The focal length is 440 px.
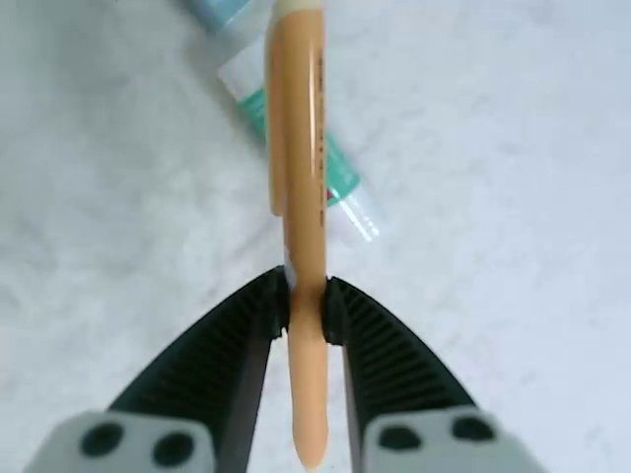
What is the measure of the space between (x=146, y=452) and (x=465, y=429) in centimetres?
5.4

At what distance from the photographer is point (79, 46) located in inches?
6.10

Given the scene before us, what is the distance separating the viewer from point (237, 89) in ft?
0.560

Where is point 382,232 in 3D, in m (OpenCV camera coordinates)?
(0.027, -0.002, 0.205)

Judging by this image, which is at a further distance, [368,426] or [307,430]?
[307,430]

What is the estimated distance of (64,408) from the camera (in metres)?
0.172

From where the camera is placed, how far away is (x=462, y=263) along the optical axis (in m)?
0.225

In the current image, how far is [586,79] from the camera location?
23.0 cm

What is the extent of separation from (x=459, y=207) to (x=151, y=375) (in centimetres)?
16.8

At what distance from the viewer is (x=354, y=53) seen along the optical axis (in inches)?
7.38

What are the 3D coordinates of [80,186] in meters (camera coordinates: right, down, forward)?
(-0.089, -0.018, 0.163)

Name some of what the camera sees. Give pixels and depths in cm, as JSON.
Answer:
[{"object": "orange pen", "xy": [301, 197], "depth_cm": 12.2}]

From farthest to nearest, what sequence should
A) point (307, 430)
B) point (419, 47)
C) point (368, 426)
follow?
point (419, 47) > point (307, 430) > point (368, 426)

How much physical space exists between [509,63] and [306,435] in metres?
0.187

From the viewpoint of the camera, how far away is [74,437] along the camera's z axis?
0.240 feet

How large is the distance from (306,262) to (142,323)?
0.087 metres

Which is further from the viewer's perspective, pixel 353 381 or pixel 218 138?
pixel 218 138

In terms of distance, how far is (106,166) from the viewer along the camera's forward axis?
16.5 cm
